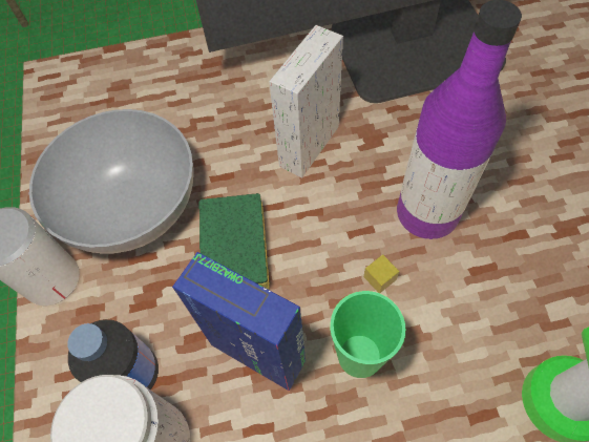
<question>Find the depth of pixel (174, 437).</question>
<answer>482 millimetres</answer>
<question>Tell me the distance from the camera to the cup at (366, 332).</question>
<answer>572 millimetres</answer>
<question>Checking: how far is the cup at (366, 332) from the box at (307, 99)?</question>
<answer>257 millimetres</answer>
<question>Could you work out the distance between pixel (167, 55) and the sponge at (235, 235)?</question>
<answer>347 millimetres</answer>
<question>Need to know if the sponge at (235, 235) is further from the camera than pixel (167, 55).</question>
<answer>No</answer>
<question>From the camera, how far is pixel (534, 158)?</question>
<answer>686 millimetres</answer>
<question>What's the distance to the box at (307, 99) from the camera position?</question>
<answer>573 millimetres</answer>
